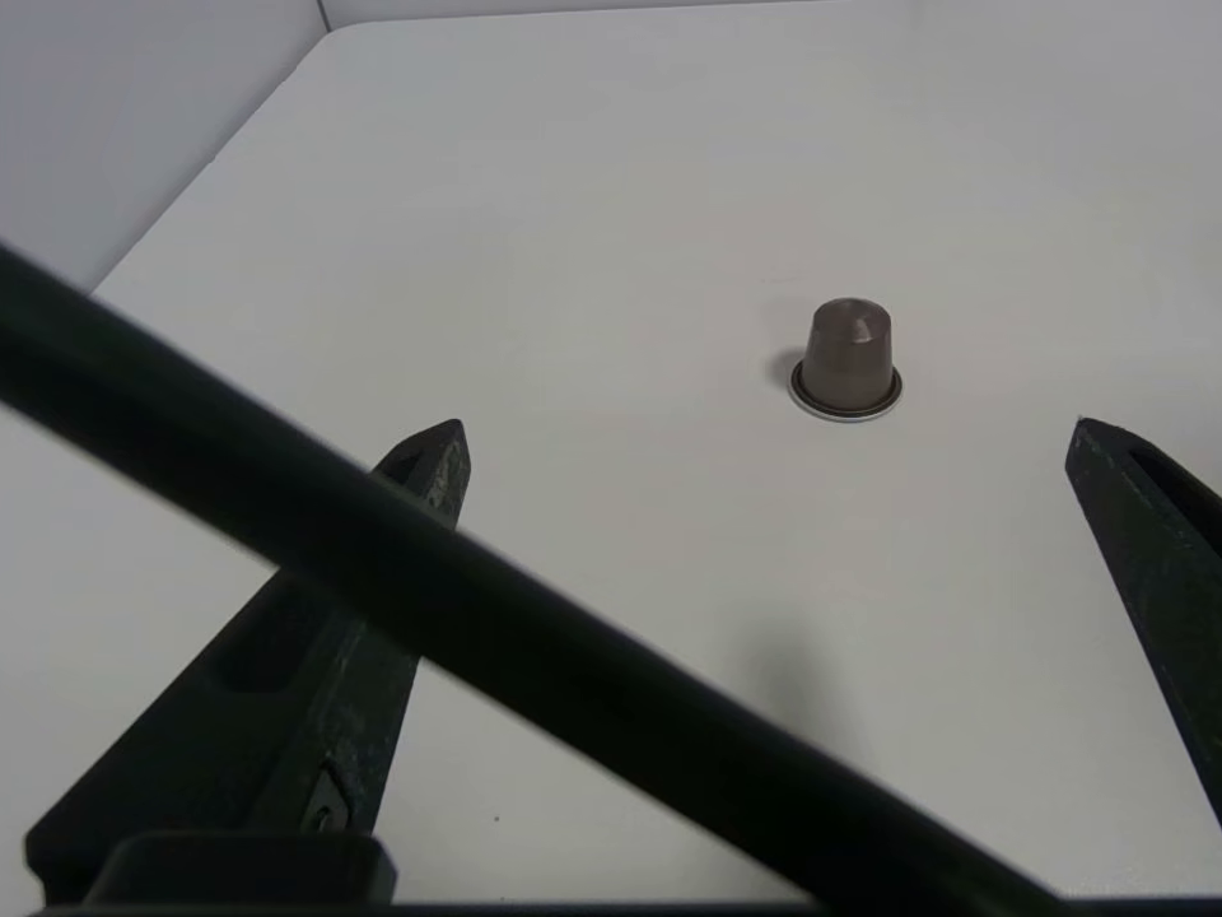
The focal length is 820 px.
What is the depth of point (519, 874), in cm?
20.1
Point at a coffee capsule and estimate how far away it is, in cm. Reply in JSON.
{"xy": [847, 357], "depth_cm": 28.6}
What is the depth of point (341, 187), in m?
0.44
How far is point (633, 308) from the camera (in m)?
0.35
